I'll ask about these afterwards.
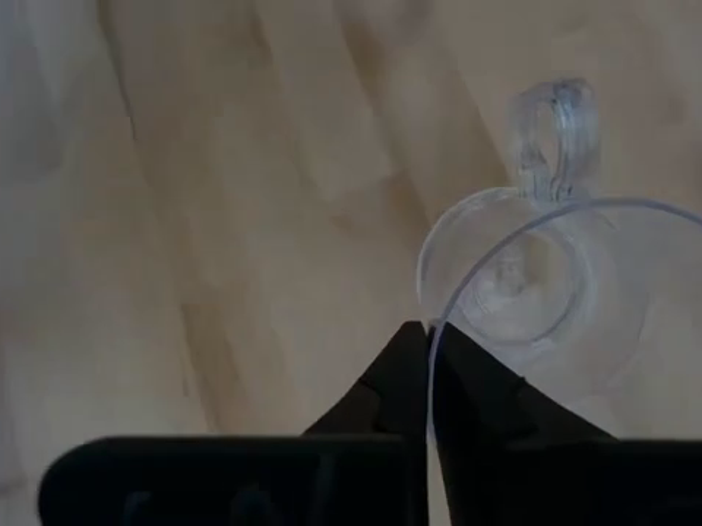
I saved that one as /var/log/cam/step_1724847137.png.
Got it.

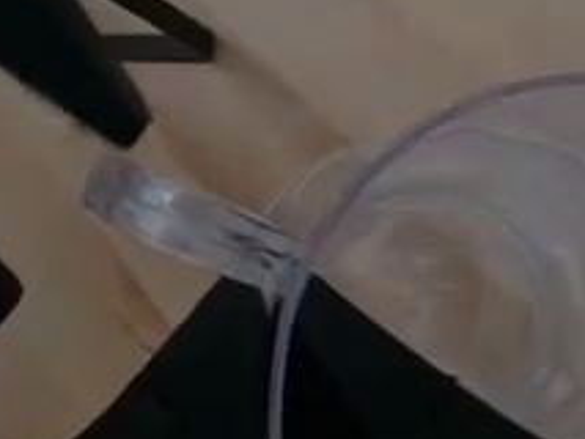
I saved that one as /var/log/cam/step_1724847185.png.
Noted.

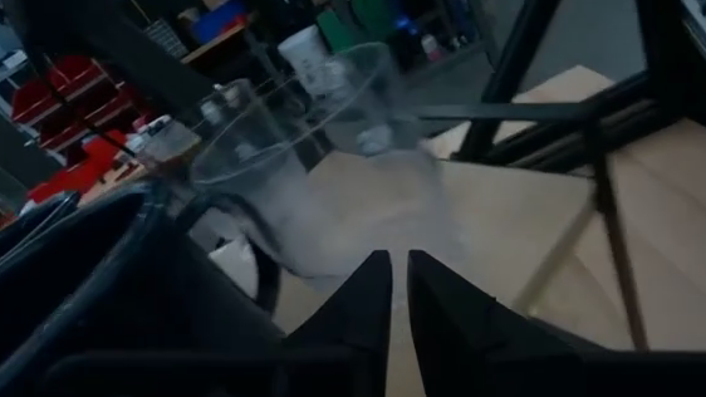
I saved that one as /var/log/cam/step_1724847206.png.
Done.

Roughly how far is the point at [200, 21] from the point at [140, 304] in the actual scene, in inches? Around 161.0 inches, point to point.
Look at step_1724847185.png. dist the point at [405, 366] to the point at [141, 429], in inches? roughly 1.0 inches
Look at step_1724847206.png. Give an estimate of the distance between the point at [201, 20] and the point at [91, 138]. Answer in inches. Roughly 71.0 inches.
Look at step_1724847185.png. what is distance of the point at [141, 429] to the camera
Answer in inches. Maybe 2.6 inches.
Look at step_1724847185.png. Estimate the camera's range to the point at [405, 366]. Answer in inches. Close to 3.2 inches.
